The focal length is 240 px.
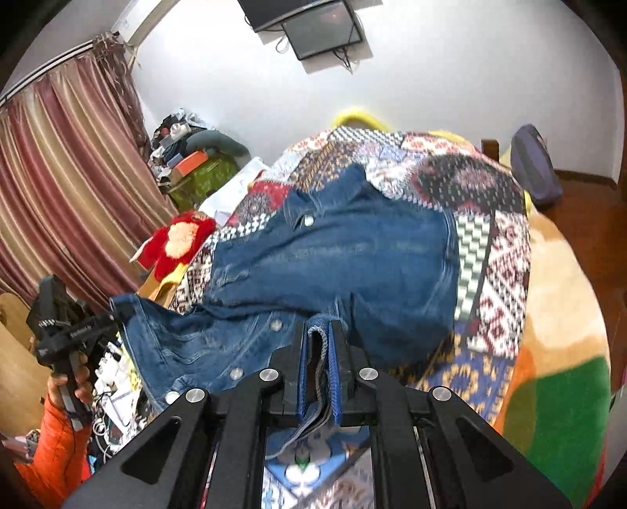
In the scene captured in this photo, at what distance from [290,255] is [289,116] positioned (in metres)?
1.423

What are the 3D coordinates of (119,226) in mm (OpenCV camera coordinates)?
(-1457, -276, 1327)

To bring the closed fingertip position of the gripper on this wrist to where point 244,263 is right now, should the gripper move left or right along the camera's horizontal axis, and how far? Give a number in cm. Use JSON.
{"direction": "left", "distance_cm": 14.8}

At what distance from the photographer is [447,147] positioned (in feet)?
1.746

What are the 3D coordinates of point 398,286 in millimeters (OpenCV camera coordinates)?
(99, 28, 280)

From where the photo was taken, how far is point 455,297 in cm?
26.4

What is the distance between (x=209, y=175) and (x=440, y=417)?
6.049ft

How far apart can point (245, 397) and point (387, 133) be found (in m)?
0.813

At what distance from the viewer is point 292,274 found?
14.51 inches

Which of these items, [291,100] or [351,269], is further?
[291,100]

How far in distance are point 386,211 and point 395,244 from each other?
8.1 cm

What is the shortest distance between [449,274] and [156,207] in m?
2.017

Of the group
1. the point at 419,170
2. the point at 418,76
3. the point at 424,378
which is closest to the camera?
the point at 424,378

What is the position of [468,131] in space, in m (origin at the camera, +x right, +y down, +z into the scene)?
(0.932, -0.810, 1.095)

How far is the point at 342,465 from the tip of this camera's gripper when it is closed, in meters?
0.173

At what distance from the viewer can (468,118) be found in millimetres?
1033

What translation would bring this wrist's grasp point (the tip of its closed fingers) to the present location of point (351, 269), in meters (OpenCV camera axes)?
(0.047, -0.029, 0.198)

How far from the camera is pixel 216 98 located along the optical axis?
1381 millimetres

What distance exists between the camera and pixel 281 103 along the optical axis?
134.9 cm

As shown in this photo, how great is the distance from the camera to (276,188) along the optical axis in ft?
2.319

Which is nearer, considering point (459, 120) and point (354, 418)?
point (354, 418)

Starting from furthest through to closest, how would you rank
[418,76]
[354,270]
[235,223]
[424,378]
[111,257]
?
[111,257]
[418,76]
[235,223]
[354,270]
[424,378]

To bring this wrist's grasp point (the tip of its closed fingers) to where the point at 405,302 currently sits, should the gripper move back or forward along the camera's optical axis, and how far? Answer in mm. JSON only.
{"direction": "forward", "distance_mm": 138}

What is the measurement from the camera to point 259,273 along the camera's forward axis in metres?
0.411

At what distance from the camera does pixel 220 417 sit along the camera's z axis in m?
0.059

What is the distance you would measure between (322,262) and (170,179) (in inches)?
64.30
